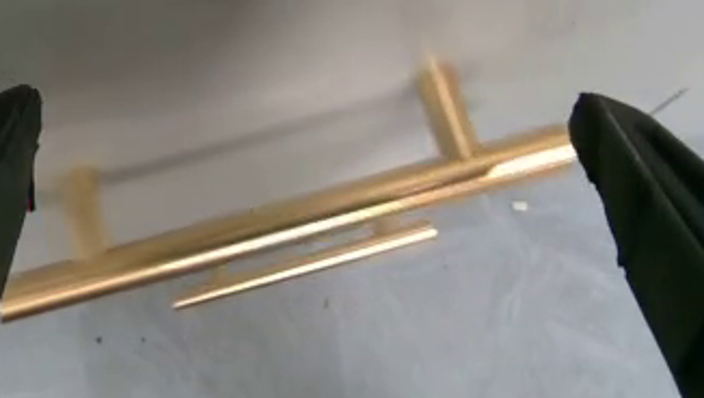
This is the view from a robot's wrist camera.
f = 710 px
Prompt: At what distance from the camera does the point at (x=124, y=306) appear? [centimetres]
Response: 60.0

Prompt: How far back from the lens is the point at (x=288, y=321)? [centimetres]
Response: 60.3

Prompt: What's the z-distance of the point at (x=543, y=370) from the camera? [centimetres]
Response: 61.3

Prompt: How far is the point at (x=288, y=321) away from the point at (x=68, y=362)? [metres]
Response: 0.193

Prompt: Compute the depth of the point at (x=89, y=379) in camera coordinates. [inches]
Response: 23.4

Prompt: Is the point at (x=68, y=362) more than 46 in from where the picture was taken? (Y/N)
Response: N

